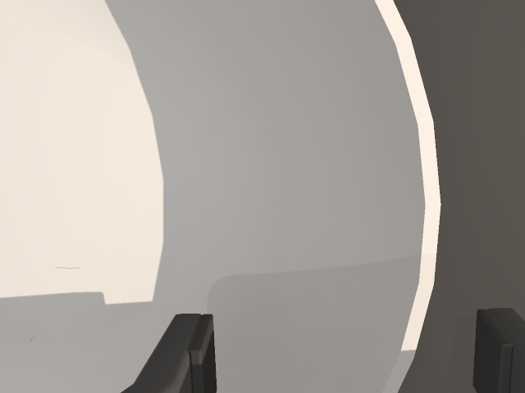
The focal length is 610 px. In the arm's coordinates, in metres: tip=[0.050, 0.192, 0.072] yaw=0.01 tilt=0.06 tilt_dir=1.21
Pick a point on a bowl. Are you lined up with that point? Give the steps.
Bowl: at (193, 191)
Going straight down, the gripper lands at: (336, 313)
Gap right in the image ≈ -0.036 m
Gap up in the image ≈ 0.034 m
Image right, in the arm's axes = (cos(yaw), sin(yaw)) = (cos(0.01), sin(0.01)) = (1.000, 0.010)
Image up, in the arm's axes = (-sin(yaw), cos(yaw)) = (-0.010, 1.000)
Move = gap right × image right + gap up × image up = -0.036 × (1.000, 0.010) + 0.034 × (-0.010, 1.000) = (-0.036, 0.034) m
New position = tip + move = (0.050, 0.192) + (-0.036, 0.034) = (0.014, 0.226) m
Length of the move = √((-0.036)² + 0.034²) = 0.050 m
Lined up (within 0.02 m)? 0.050 ≥ 0.02, so no
